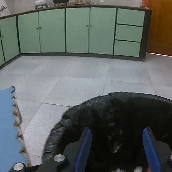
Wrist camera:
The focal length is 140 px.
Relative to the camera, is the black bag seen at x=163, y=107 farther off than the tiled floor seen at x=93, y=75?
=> no
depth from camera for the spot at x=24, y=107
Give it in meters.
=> about 1.122 meters
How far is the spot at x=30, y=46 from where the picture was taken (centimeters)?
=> about 218.1 centimeters
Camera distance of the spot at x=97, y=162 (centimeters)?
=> about 30.9 centimeters
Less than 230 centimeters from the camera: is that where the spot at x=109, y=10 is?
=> yes
